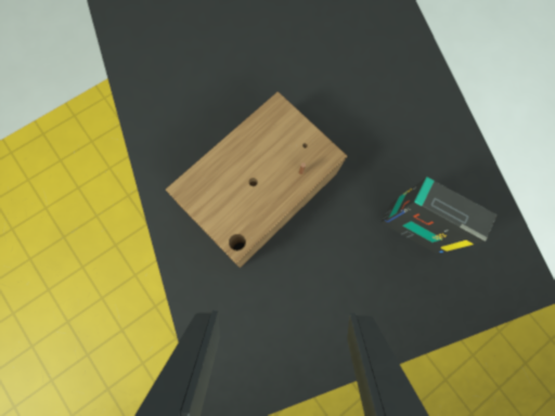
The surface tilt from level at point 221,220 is 0 deg.
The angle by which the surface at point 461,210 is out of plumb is 90 deg.
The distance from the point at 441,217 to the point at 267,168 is 7.1 inches.
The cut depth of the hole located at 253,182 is 0.5 inches.
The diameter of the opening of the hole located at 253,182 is 0.4 inches.
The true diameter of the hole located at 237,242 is 0.7 inches.
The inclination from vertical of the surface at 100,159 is 90 deg.
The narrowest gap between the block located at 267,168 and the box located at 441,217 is 3.0 inches.
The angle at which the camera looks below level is 76 deg.
